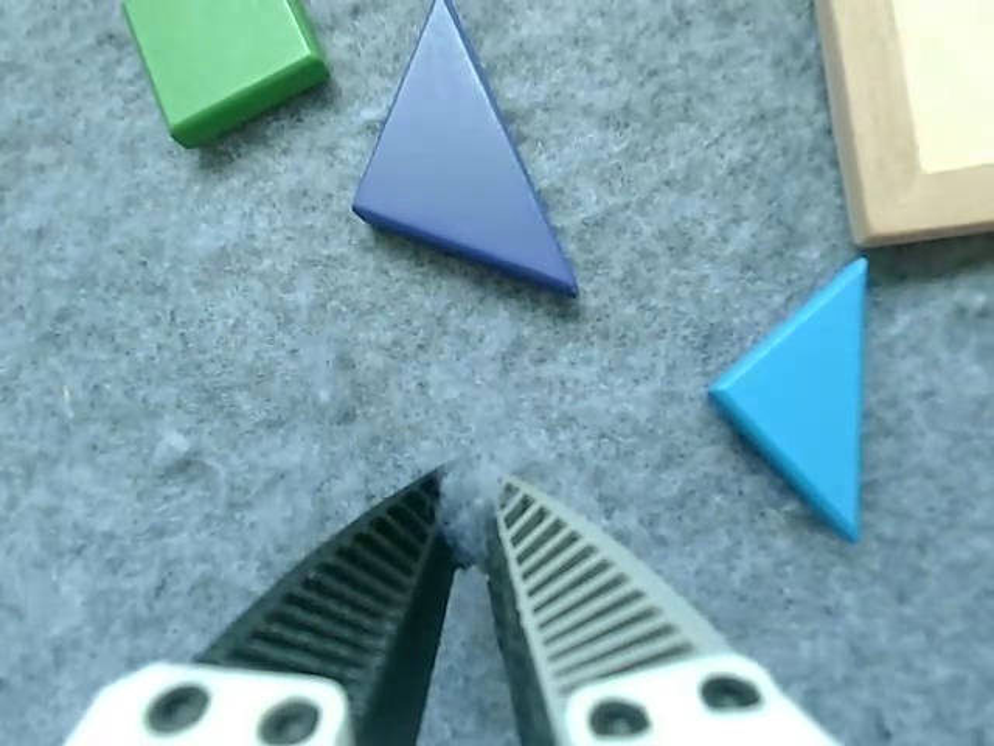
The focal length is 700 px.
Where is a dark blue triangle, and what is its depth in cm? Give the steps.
Position in the image: (458, 173)
Edges: (357, 214), (513, 144)
Size in pixels = √((513 − 357)² + (214 − 144)²) = 171 px
True size ≈ 3.2 cm
Depth = focal length × true size / size in pixels = 700 × 3.2 / 171 = 13.1 cm
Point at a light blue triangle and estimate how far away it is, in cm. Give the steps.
Position in the image: (808, 397)
Edges: (710, 395), (862, 399)
Size in pixels = √((862 − 710)² + (399 − 395)²) = 152 px
True size ≈ 2.4 cm
Depth = focal length × true size / size in pixels = 700 × 2.4 / 152 = 11.1 cm
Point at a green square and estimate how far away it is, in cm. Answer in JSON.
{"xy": [222, 64], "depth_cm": 14.2}
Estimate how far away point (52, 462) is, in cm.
14.9
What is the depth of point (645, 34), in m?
0.136
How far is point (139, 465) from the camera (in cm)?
14.6
